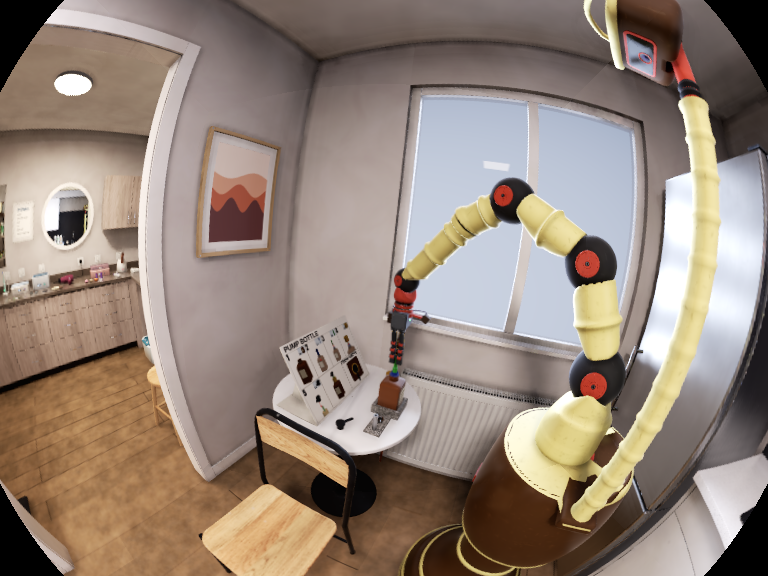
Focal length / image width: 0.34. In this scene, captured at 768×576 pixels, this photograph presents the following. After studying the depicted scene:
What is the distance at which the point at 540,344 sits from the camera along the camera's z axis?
1.032 metres

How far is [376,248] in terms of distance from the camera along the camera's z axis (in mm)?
1235

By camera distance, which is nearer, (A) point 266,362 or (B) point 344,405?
(B) point 344,405

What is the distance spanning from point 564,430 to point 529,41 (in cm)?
155.6

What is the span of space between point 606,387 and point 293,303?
1.513 m

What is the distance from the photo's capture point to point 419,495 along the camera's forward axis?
3.746ft

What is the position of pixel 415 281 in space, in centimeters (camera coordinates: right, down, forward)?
(9.7, -2.0, 79.2)

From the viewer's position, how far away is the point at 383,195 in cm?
117.6

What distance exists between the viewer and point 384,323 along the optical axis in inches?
50.59

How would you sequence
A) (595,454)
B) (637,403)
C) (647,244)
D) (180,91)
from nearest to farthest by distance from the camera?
(595,454) → (180,91) → (637,403) → (647,244)

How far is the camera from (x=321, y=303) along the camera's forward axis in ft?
4.642

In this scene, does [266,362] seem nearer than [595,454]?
No

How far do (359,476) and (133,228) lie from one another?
11.476ft

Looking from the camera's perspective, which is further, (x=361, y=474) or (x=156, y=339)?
(x=361, y=474)

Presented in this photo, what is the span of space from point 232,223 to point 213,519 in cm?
149.1

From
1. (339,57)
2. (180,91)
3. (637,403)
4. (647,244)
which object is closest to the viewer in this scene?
(180,91)

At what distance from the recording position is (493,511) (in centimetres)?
37.2

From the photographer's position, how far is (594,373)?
0.340 m

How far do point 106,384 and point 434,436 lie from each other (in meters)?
2.746

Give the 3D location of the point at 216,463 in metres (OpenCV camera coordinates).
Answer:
(-0.947, 0.992, 1.013)

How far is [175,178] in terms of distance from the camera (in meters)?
0.700

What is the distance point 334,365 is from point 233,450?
0.979 meters

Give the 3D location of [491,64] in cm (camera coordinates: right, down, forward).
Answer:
(51.7, -107.5, 84.4)
